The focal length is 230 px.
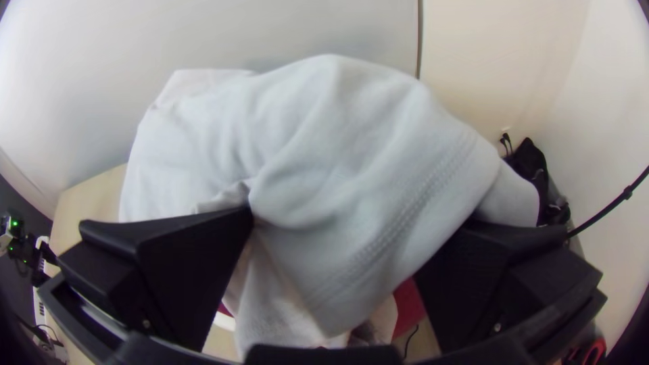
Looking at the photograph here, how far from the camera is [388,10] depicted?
388mm

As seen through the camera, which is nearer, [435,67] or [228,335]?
[228,335]

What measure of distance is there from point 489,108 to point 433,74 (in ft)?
1.165

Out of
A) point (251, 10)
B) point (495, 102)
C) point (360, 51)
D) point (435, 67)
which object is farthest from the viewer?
point (495, 102)

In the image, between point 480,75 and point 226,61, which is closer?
point 226,61

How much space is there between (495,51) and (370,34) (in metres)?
0.402

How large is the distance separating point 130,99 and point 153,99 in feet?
0.218

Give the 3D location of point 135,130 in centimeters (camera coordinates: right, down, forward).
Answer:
(-50.2, -6.4, 46.1)

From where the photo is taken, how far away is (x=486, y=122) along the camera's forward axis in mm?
740

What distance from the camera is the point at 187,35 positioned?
34.2 cm

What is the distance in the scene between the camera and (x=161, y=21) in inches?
11.75

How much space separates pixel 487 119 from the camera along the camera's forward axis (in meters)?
0.722

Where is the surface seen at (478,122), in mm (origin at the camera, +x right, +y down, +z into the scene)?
(575, -121, 730)

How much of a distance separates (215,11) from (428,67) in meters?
0.490

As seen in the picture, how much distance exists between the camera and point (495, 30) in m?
0.427

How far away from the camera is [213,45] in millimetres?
376

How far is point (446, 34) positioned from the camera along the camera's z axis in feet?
1.417

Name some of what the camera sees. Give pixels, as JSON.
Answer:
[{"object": "bunched pale cloth", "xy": [331, 155]}]
